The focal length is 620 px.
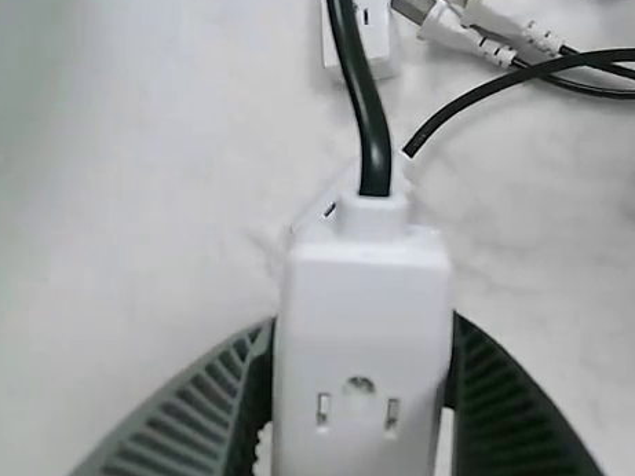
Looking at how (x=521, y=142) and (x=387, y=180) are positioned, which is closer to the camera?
(x=387, y=180)

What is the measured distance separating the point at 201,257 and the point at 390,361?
205mm

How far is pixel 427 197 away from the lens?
0.846 ft

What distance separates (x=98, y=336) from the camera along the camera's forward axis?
0.323m

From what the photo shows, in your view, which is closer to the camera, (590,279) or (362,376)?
(362,376)

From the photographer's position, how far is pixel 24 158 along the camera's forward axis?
0.347 meters

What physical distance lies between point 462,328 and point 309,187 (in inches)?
6.58

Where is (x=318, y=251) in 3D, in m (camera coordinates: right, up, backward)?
(0.000, -0.002, -0.106)

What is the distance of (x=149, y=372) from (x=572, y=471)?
0.256 meters

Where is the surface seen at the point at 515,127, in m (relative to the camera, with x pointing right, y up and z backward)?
(0.079, 0.044, -0.245)

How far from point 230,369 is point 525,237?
167mm

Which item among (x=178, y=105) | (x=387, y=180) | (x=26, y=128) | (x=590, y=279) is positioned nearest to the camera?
(x=387, y=180)

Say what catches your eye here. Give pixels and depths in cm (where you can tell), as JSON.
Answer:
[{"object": "white outlet socket", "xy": [358, 362], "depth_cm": 10.7}, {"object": "black cord", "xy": [365, 99]}]

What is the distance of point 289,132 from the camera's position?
284 mm

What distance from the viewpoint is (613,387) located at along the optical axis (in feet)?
0.751

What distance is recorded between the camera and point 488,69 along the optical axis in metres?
0.250

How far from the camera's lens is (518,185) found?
244mm

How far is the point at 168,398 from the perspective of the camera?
0.100m
